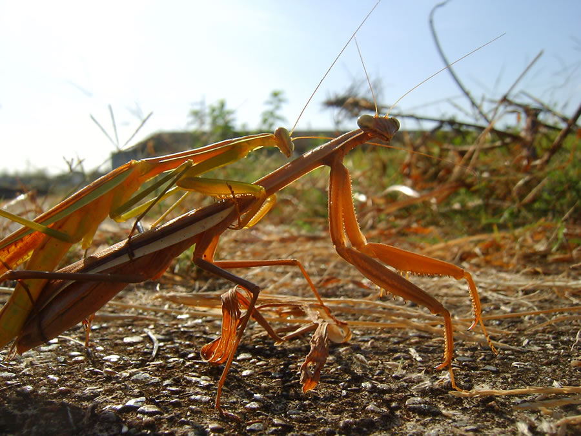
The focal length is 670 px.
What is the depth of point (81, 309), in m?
0.108
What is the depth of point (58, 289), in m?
0.109
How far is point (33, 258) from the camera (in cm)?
11.1
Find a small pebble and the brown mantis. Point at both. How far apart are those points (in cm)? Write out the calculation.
Small pebble: at (425, 409), depth: about 10.0 cm
Brown mantis: at (213, 223), depth: about 11.6 cm
Offset across the image: about 4.4 cm
Depth offset = 11.6 - 10.0 = 1.6 cm
Distance = sqrt(offset across the image^2 + depth offset^2) = sqrt(4.4^2 + 1.6^2) = 4.7 cm
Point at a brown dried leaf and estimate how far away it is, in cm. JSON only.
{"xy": [315, 358], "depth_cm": 10.8}
